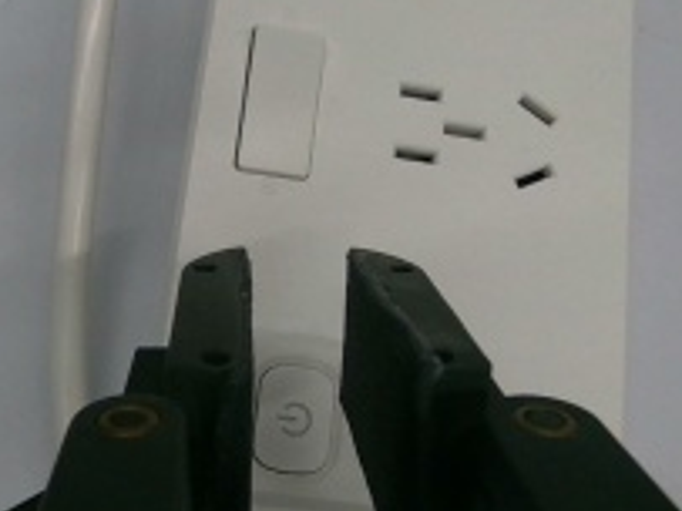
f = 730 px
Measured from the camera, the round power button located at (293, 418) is 4.8 in away.
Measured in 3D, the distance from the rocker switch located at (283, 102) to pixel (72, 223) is 1.8 in.
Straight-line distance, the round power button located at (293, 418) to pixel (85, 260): 1.9 in.
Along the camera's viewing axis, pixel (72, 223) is 5.0 in out.
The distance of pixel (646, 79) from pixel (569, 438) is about 5.3 in.
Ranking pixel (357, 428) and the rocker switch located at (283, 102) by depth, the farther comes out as the rocker switch located at (283, 102).
